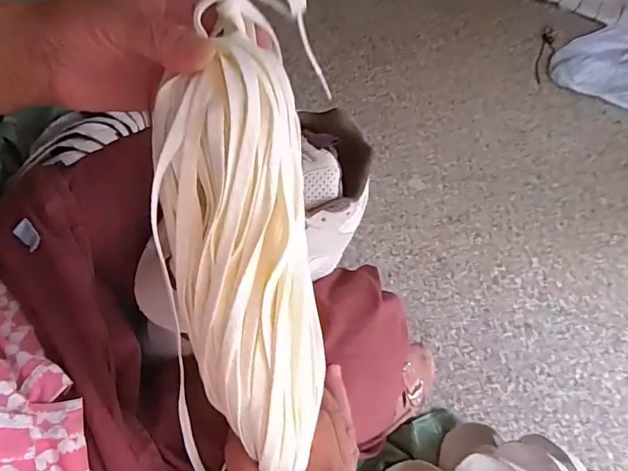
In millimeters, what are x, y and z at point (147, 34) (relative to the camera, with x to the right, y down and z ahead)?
(-86, -102, 227)

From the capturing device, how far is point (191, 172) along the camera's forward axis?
24.3cm

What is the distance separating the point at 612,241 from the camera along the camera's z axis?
1074mm

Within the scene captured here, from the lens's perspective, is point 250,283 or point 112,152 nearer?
point 250,283

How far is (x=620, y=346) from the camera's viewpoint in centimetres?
95.3

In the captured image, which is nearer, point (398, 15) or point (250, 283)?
point (250, 283)

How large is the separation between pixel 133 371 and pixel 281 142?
0.789ft

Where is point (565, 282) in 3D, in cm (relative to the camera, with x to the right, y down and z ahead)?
(48.6, 9.7, 99.9)

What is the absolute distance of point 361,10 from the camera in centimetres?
130.2

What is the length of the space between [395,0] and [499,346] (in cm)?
97.8

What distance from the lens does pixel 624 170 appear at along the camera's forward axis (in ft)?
3.871

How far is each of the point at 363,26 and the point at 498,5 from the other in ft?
1.454

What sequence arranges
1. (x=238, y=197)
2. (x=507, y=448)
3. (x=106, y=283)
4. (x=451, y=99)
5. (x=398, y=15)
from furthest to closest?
(x=398, y=15) → (x=451, y=99) → (x=507, y=448) → (x=106, y=283) → (x=238, y=197)

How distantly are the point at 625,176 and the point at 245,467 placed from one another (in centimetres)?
118.1

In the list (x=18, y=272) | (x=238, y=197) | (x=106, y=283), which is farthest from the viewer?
(x=106, y=283)

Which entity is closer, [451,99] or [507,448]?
[507,448]

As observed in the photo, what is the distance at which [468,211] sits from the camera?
41.16 inches

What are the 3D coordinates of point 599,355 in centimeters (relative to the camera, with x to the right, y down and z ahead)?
(51.6, 22.6, 93.3)

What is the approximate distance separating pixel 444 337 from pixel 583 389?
0.828ft

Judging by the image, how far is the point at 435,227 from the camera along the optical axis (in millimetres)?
1007

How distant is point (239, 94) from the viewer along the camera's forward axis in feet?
0.746

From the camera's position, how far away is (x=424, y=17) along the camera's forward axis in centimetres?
135.8

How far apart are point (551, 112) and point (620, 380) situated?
2.145 ft
